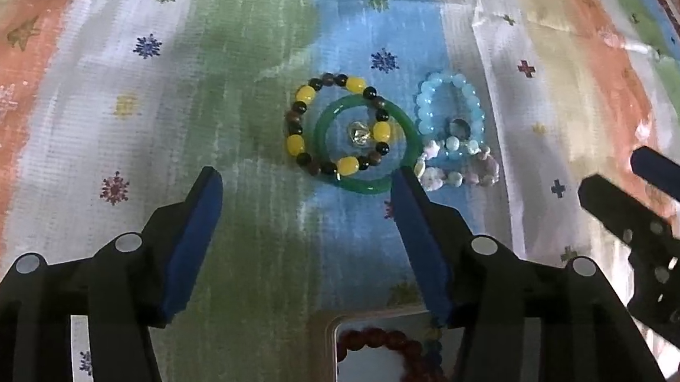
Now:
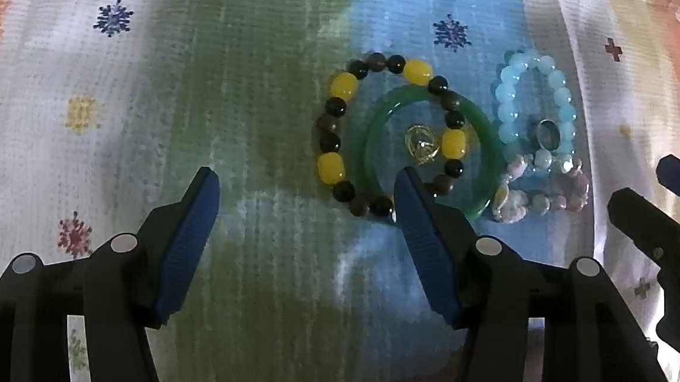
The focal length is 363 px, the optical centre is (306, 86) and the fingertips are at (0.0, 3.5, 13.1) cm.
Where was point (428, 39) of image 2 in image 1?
[367, 65]
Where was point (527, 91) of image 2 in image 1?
[443, 98]
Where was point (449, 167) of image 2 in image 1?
[378, 147]
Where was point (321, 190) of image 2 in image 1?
[289, 160]
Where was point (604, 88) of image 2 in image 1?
[516, 97]
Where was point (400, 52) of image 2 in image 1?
[345, 73]
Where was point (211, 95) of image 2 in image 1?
[216, 99]
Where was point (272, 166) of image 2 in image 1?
[257, 143]
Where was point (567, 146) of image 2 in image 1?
[477, 138]
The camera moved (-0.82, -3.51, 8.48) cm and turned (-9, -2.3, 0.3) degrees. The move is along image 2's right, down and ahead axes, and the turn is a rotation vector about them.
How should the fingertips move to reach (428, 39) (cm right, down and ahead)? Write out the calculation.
Match in image 1: (367, 65)
Lens distortion: too large to triangulate
Depth: about 18.8 cm
Right of the camera: about 6.6 cm
Down from the camera: about -2.5 cm
Offset = (right, down, depth) - fingertips = (6.6, -2.5, 18.8) - (0.0, 3.5, 13.1) = (6.6, -6.0, 5.7) cm
Between the fingers? no
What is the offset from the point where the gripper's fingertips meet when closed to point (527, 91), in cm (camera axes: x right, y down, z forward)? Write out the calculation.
Match in image 1: (443, 98)
Lens distortion: too large to triangulate
Depth: about 18.0 cm
Right of the camera: about 12.7 cm
Down from the camera: about 0.3 cm
Offset = (right, down, depth) - fingertips = (12.7, 0.3, 18.0) - (0.0, 3.5, 13.1) = (12.7, -3.2, 4.9) cm
Between the fingers? no
